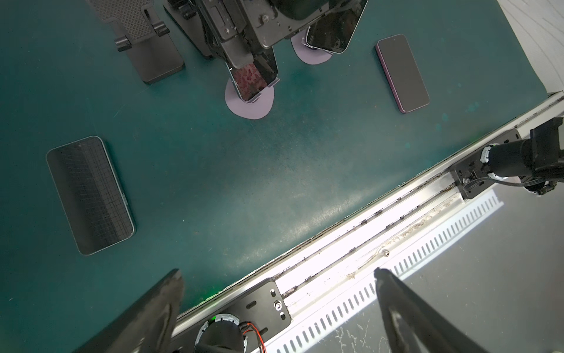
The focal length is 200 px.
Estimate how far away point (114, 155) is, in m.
0.295
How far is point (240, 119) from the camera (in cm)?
33.5
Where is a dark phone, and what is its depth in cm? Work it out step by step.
Pixel: (92, 199)
Opposite edges: (72, 142), (109, 245)
Span in pixels = √((109 - 72)² + (245 - 142)²) = 109 px
True span ≈ 14.6 cm
Distance from the camera = focal length · true span / span in pixels = 200 · 14.6 / 109 = 26.8 cm
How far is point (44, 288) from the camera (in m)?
0.262
